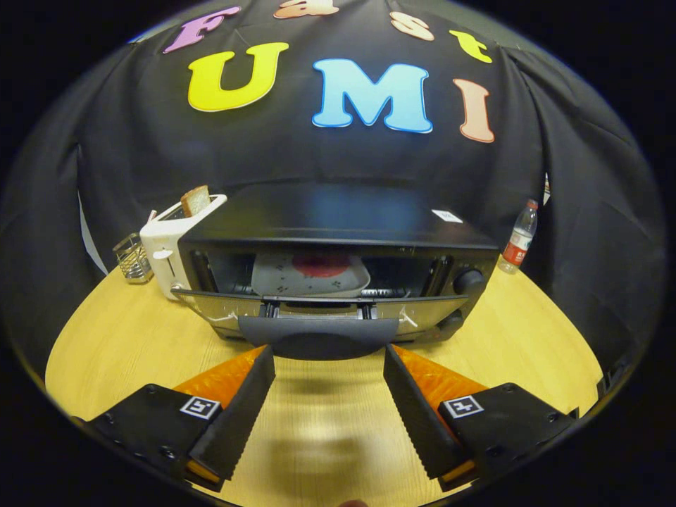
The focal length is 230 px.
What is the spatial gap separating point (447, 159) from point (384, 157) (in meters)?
0.215

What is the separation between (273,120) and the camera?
501 mm

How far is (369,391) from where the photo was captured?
222mm

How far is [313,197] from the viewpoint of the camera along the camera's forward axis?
302 millimetres

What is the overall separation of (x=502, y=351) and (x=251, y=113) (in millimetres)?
814

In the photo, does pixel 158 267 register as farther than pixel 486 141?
No

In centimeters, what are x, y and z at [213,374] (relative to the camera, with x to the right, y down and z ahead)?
(-6.6, 7.3, 9.2)

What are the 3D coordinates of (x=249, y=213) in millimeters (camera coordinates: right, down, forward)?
(-99, -52, 243)

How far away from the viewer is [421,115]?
1.761 ft

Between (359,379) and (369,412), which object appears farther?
(359,379)

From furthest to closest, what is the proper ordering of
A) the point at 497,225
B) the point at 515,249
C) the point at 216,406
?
the point at 497,225 > the point at 515,249 > the point at 216,406

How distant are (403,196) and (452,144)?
0.472m

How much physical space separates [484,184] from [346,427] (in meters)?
0.860

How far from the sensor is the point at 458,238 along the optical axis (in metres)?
0.211

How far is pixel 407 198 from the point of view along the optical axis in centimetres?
32.2

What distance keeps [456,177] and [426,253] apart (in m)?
0.608

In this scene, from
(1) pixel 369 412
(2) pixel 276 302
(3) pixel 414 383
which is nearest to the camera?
(3) pixel 414 383

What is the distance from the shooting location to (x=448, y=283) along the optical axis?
0.730 feet

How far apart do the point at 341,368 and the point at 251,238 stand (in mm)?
202

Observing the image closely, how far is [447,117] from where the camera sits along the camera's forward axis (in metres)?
0.542

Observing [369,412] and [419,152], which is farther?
[419,152]

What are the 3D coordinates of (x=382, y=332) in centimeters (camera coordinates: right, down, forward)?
(3.0, 6.0, 14.3)

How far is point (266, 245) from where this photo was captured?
191mm
